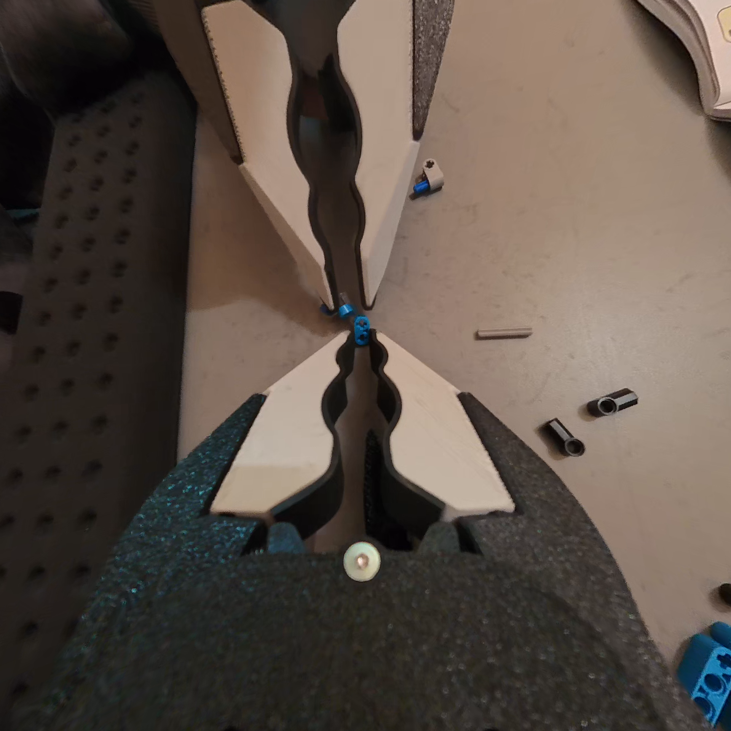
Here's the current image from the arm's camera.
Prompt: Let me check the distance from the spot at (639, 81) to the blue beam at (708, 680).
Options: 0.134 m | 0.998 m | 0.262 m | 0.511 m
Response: 0.262 m

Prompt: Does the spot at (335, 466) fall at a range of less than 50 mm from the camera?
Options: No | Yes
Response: No

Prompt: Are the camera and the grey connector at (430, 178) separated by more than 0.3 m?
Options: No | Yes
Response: No

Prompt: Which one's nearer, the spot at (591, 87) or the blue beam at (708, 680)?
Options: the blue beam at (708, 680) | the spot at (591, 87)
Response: the blue beam at (708, 680)

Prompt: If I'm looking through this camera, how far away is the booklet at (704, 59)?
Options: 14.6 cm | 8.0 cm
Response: 14.6 cm

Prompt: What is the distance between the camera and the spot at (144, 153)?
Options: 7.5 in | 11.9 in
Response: 7.5 in

